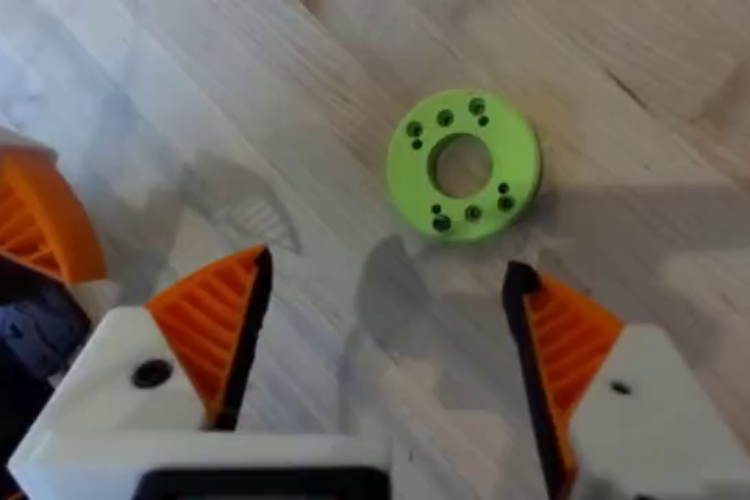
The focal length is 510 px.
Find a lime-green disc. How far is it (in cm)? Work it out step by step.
Pixel: (456, 113)
Edges: (388, 165), (539, 165)
Size in pixels = 539 - 388 = 151 px
Actual size: about 8.7 cm
Distance from the camera = focal length * actual size / size in pixels = 510 * 8.7 / 151 = 29.4 cm
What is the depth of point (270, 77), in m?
0.345
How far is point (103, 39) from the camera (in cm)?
38.2
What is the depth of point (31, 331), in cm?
40.4
